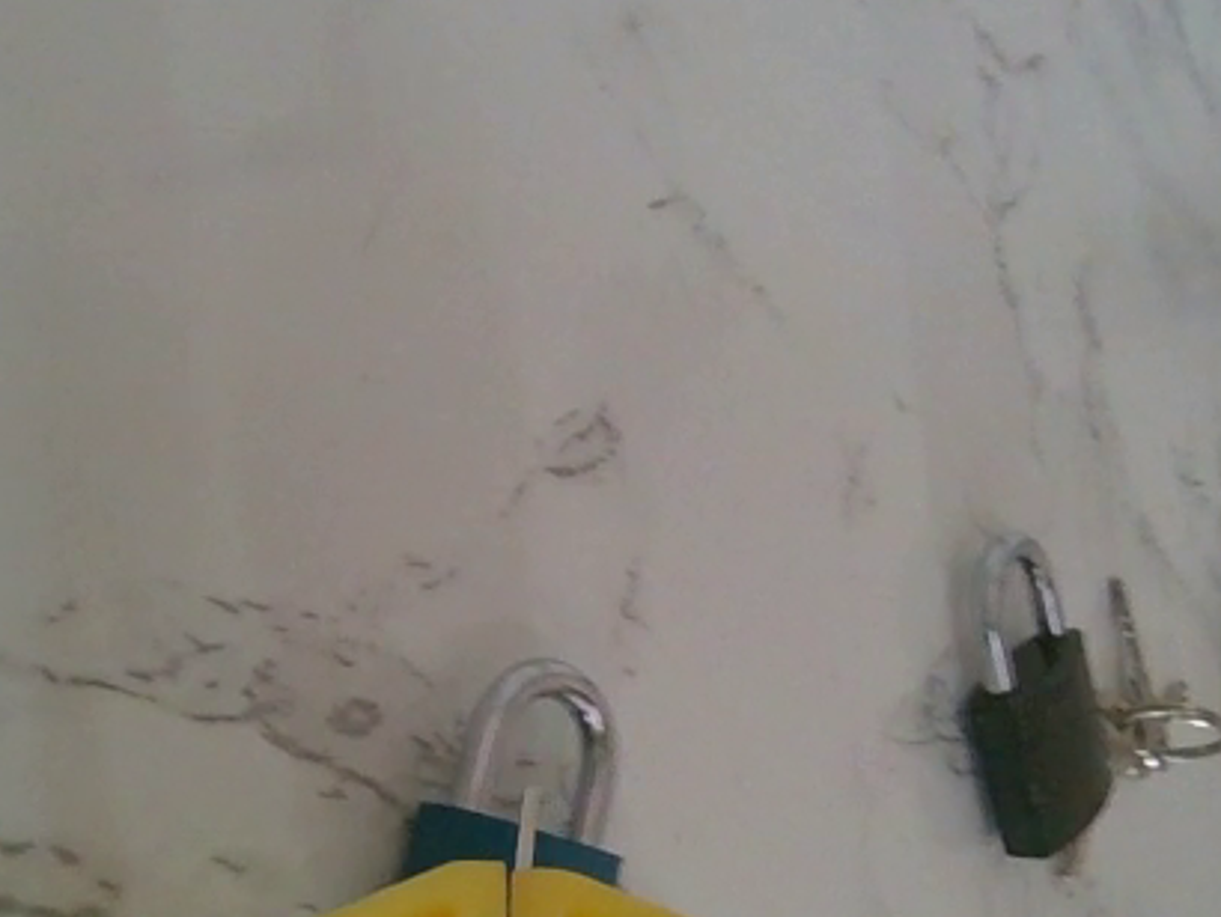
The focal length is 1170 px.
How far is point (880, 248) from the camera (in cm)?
18.5
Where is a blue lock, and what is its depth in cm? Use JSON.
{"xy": [454, 829], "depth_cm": 11.6}
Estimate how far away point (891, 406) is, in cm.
18.4
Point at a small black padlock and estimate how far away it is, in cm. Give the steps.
Position in the image: (1034, 730)
Endpoints: (989, 546), (1065, 849)
Apparent span = sqrt((1065 - 989)^2 + (849 - 546)^2) = 312 px
True span: about 5.1 cm
Depth = focal length * true span / apparent span = 1170 * 5.1 / 312 = 19.1 cm
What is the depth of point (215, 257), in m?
0.108
